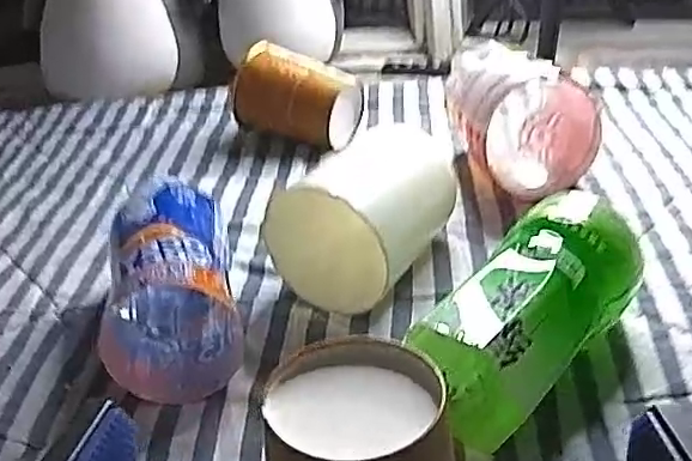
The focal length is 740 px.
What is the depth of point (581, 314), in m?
0.306
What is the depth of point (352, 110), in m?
0.579
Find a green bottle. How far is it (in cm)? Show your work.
Position in the image: (524, 309)
Edge pixels: (479, 268), (573, 362)
Size in the image = √((573 − 479)² + (362 − 268)²) = 133 px
Physical size ≈ 5.6 cm
Depth = focal length × physical size ÷ size in the image = 740 × 5.6 ÷ 133 = 31.2 cm
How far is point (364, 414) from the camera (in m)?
0.205
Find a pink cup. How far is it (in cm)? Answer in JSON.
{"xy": [524, 117], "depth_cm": 45.3}
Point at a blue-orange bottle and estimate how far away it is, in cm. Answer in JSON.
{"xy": [171, 297], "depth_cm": 31.6}
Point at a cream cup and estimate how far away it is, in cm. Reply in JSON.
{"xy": [357, 225], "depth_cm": 35.9}
